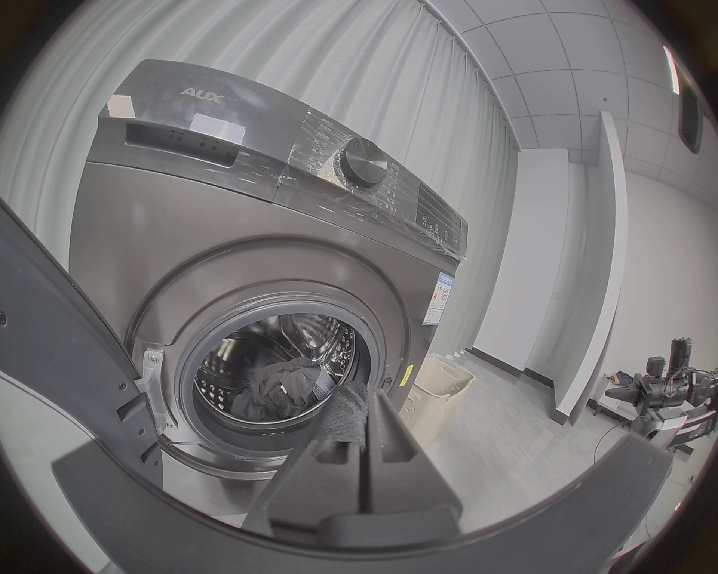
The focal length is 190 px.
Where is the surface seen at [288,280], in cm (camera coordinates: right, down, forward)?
(-8.2, -0.6, 21.9)

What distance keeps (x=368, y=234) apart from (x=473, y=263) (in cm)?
166.5

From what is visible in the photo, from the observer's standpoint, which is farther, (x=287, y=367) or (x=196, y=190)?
(x=287, y=367)

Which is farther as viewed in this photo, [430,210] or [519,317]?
[519,317]

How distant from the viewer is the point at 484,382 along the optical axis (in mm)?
1477

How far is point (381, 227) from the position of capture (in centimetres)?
25.2

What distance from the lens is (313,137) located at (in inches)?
6.84

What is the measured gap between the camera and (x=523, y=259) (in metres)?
1.812

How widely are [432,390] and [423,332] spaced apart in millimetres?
755

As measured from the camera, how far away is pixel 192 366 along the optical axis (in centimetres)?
17.1

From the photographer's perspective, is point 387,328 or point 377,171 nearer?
point 377,171

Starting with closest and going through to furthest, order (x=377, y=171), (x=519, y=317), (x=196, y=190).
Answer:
1. (x=196, y=190)
2. (x=377, y=171)
3. (x=519, y=317)

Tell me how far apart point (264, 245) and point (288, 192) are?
6.1 centimetres

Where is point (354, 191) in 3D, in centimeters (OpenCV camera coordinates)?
(-0.5, -11.0, 21.1)

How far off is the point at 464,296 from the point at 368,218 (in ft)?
5.575

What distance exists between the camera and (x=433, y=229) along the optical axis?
306 mm

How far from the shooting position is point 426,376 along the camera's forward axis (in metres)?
0.944

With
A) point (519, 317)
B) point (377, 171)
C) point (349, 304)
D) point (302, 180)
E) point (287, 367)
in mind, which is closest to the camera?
point (302, 180)

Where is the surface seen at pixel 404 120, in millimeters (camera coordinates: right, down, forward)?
(254, -906, 844)

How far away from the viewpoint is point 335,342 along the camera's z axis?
0.638 metres

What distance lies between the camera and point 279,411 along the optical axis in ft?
1.249

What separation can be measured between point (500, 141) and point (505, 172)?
0.358 metres

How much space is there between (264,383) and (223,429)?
6.83 inches
